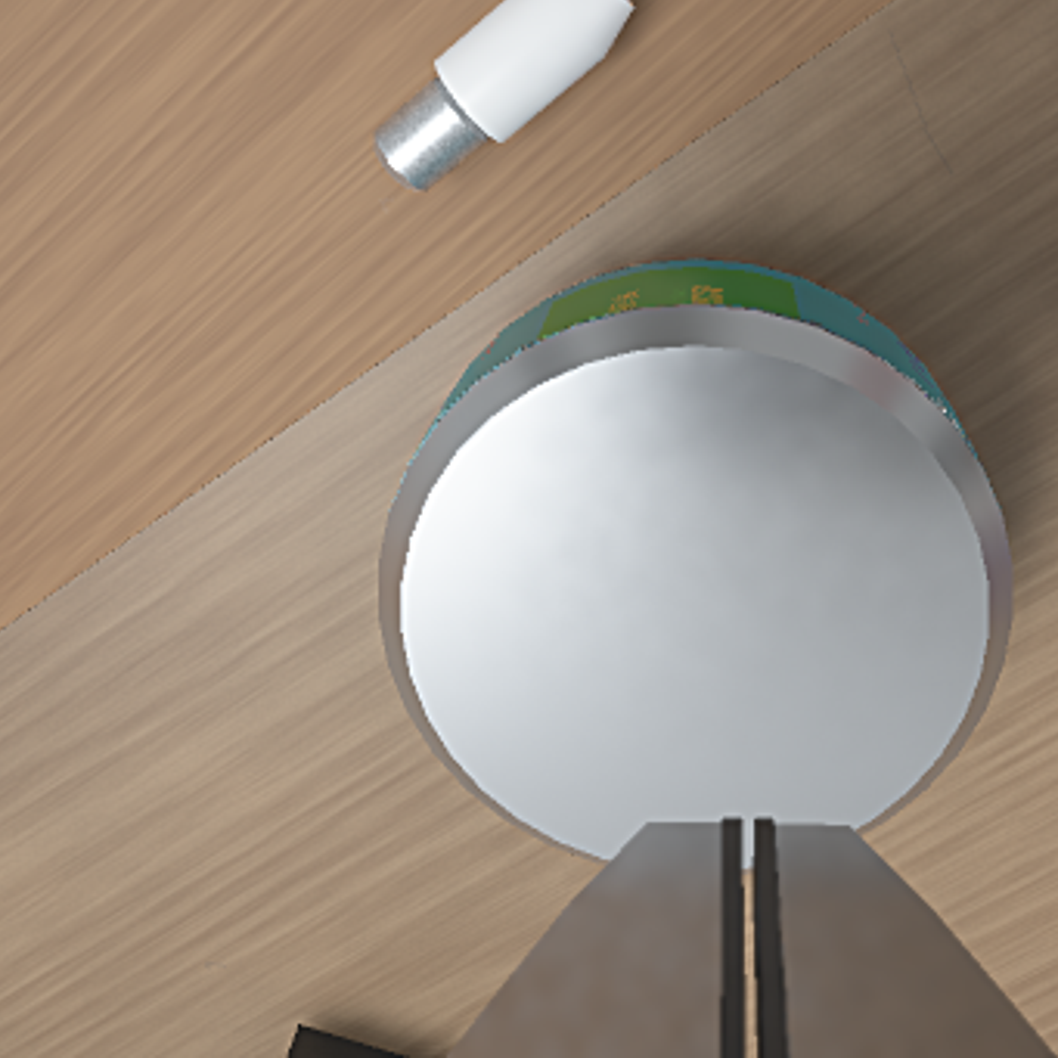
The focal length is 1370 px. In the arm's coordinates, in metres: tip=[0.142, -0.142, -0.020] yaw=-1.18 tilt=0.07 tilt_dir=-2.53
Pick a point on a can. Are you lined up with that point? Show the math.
Can: pixel (696, 563)
Where the gripper would land: (736, 586)
Error right in the picture ≈ -0.005 m
Error up in the picture ≈ 0.003 m
Picture right, in the arm's axes = (cos(yaw), sin(yaw)) = (cos(-1.18), sin(-1.18)) = (0.381, -0.925)
Picture up, in the arm's axes = (-sin(yaw), cos(yaw)) = (0.925, 0.381)
Move = error right × picture right + error up × picture up = -0.005 × (0.381, -0.925) + 0.003 × (0.925, 0.381) = (0.001, 0.006) m
New position = tip + move = (0.142, -0.142) + (0.001, 0.006) = (0.143, -0.136) m
Distance to move = √(0.001² + 0.006²) = 0.006 m
Lined up (within 0.02 m)? 0.006 < 0.02, so yes
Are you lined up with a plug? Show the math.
Plug: pixel (504, 69)
Where the gripper would land: (736, 586)
Error right in the picture ≈ -0.031 m
Error up in the picture ≈ 0.062 m
Picture right, in the arm's axes = (cos(yaw), sin(yaw)) = (cos(-1.18), sin(-1.18)) = (0.381, -0.925)
Picture up, in the arm's axes = (-sin(yaw), cos(yaw)) = (0.925, 0.381)
Move = error right × picture right + error up × picture up = -0.031 × (0.381, -0.925) + 0.062 × (0.925, 0.381) = (0.046, 0.052) m
New position = tip + move = (0.142, -0.142) + (0.046, 0.052) = (0.188, -0.090) m
Distance to move = √(0.046² + 0.052²) = 0.069 m
Lined up (within 0.02 m)? 0.069 ≥ 0.02, so no
